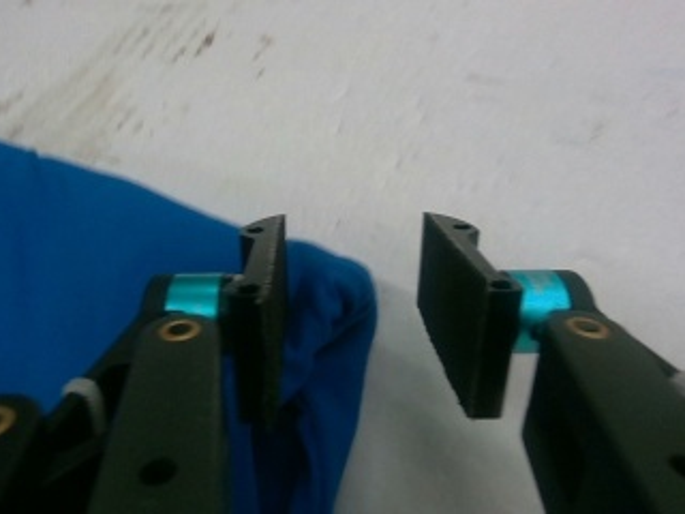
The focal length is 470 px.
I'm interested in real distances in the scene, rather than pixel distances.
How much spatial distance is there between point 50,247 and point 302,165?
0.092 m

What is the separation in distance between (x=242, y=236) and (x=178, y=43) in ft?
0.537

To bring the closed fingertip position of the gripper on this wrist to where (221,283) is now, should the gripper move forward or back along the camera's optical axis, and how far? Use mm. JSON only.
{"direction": "back", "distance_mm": 27}

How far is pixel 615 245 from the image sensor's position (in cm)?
12.3

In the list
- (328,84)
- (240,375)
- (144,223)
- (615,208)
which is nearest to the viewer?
(240,375)

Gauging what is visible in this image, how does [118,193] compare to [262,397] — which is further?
[118,193]

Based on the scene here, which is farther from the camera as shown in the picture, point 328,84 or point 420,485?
point 328,84

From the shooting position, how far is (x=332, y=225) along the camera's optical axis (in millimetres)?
145

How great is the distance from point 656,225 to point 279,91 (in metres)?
0.134

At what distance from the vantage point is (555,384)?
6.8 cm

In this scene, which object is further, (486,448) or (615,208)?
(615,208)

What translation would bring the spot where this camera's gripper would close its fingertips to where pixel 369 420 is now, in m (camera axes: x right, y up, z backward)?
(0.006, -0.031, 0.000)

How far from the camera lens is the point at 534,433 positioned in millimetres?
75

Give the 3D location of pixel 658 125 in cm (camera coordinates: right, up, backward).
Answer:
(9.0, 3.8, -13.9)

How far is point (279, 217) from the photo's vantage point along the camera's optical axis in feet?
0.356

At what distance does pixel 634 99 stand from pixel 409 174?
6.9cm

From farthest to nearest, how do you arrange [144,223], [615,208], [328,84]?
1. [328,84]
2. [144,223]
3. [615,208]

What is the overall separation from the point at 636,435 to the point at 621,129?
11.5cm

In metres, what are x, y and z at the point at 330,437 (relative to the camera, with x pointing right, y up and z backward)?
(-0.003, -0.039, -0.101)

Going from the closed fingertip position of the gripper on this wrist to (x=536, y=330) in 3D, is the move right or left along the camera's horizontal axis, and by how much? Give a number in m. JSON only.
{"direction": "right", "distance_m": 0.033}

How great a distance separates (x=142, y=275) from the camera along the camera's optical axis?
0.450 ft

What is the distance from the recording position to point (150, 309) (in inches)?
3.15

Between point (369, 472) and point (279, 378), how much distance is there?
3.9cm

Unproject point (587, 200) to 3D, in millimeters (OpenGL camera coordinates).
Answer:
(66, 15, -132)

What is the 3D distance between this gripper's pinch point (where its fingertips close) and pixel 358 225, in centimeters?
3.6

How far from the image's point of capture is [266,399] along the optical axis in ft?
0.273

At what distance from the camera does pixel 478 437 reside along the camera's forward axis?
0.359 ft
